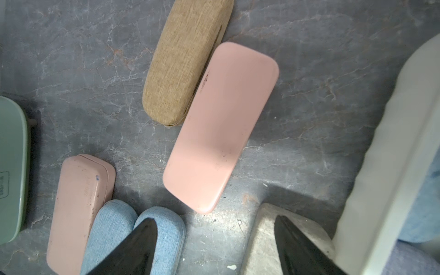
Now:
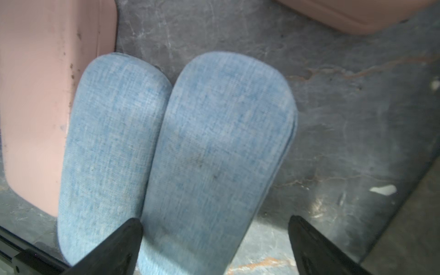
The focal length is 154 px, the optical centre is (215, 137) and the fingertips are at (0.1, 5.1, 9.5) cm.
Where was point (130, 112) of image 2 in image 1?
[115, 235]
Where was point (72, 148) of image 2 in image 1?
[89, 249]
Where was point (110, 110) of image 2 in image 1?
[107, 234]
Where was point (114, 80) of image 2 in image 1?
[110, 220]
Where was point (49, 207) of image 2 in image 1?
out of view
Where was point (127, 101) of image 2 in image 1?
[114, 230]
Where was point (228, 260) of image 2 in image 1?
out of view
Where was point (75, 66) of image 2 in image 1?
[94, 208]
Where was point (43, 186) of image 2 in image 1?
[69, 264]
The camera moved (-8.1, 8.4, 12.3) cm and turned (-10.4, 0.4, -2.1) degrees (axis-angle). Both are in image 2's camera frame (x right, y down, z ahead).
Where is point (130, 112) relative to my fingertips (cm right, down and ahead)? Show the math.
Same point in image 1: (115, 235)
Lens distortion: small, but non-square pixels can throw off triangulation
Estimated depth ≈ 8.0 cm
Right of the camera = (x - centre x) × depth / focal length = (130 - 215) × 8.0 / 154 = -4.4 cm
Down from the camera = (y - centre y) × depth / focal length = (112 - 137) × 8.0 / 154 = -1.3 cm
Offset = (right, down, depth) - fingertips = (-4.4, -1.3, 8.0) - (0.1, 5.1, 9.5) = (-4.5, -6.4, -1.5) cm
Would closing now pinch that exact spot? no
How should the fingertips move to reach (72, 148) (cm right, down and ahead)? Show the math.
Same point in image 1: (89, 249)
Lens distortion: small, but non-square pixels can throw off triangulation
Estimated depth ≈ 9.4 cm
Right of the camera = (x - centre x) × depth / focal length = (72 - 215) × 9.4 / 154 = -8.7 cm
Down from the camera = (y - centre y) × depth / focal length = (148 - 137) × 9.4 / 154 = 0.7 cm
Offset = (right, down, depth) - fingertips = (-8.7, 0.7, 9.4) - (0.1, 5.1, 9.5) = (-8.8, -4.4, -0.1) cm
Would closing now pinch that exact spot? no
